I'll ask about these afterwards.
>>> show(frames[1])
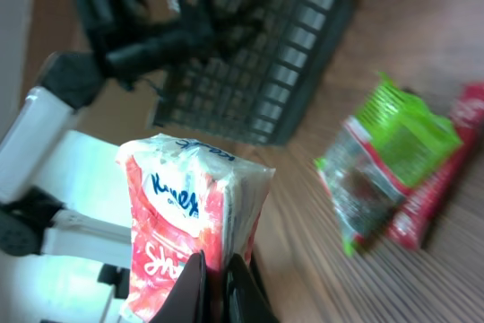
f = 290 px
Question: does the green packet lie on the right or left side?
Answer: right

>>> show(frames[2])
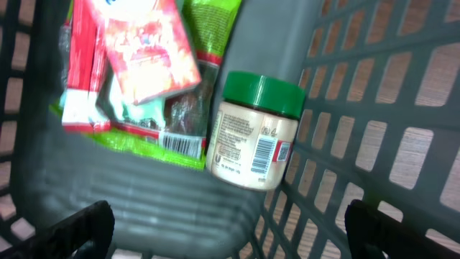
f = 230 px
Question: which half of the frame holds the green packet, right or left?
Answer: left

